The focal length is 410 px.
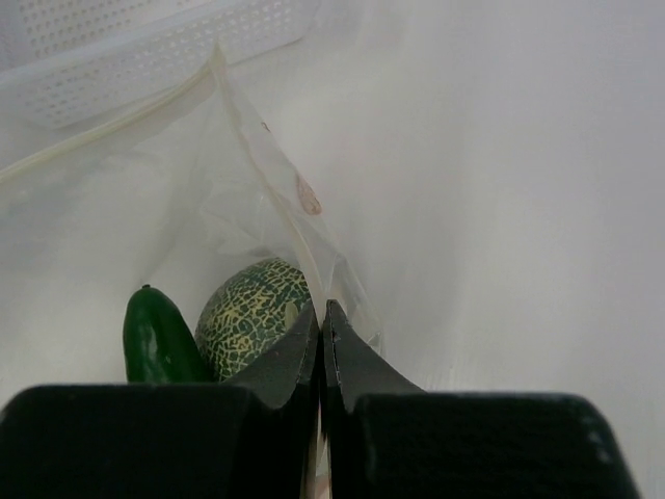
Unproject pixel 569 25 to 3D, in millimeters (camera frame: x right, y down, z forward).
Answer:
(256, -245, 434)

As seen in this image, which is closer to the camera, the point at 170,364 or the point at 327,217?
the point at 170,364

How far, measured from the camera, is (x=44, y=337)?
34.2cm

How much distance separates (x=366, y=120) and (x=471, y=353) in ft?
0.777

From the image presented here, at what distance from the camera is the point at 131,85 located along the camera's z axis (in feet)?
1.205

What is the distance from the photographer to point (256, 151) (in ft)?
1.282

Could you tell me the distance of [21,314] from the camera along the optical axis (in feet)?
1.140

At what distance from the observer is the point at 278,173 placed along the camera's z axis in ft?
1.242

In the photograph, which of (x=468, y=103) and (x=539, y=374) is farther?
(x=468, y=103)

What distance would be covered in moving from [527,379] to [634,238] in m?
0.168

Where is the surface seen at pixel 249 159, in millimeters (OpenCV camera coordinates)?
(-79, -89, 390)

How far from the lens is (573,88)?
0.411m

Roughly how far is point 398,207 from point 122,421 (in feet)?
1.157

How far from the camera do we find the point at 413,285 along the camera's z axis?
0.351 m

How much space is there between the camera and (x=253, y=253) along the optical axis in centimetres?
36.5

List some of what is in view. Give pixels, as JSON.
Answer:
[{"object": "netted pale-green ball", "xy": [255, 310]}]

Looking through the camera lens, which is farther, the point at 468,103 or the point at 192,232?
the point at 468,103

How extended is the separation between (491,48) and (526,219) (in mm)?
194
